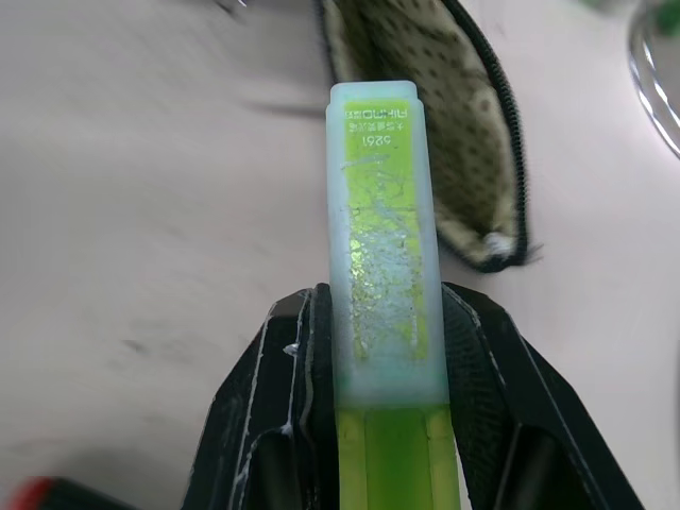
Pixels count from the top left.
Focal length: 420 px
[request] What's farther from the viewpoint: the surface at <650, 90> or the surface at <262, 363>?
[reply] surface at <650, 90>
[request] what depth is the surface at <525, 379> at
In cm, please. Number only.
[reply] 6.2
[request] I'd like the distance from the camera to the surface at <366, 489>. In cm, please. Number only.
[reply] 7.9
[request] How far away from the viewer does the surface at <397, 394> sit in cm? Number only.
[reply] 8.1
